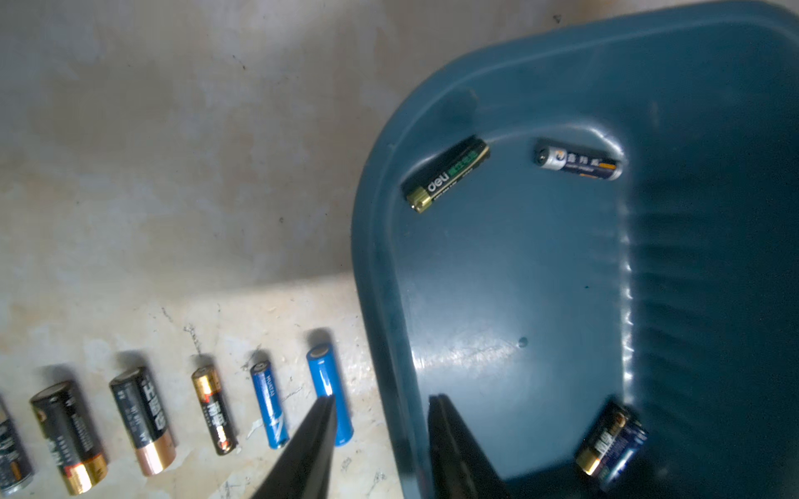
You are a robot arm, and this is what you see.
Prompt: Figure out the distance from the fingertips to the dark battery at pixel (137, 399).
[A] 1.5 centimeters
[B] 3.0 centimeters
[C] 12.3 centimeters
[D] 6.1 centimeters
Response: C

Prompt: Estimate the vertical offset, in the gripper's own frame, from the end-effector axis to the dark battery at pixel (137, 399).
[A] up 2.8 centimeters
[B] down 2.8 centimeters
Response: B

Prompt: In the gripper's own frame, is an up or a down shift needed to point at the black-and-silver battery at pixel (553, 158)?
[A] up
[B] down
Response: A

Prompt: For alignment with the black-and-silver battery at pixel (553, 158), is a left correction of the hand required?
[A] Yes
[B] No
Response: B

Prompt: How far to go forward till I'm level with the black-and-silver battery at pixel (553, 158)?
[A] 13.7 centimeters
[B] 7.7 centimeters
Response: B

